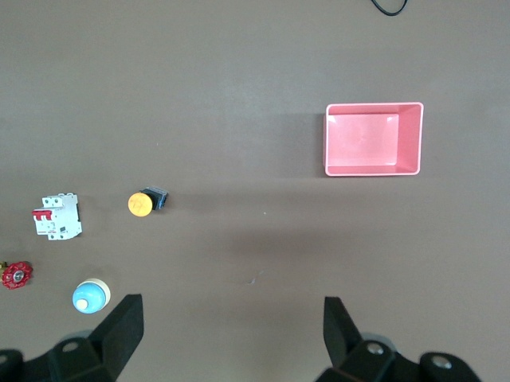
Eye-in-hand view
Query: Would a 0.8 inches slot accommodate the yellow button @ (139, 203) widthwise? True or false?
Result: False.
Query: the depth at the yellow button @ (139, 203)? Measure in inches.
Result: 19.4
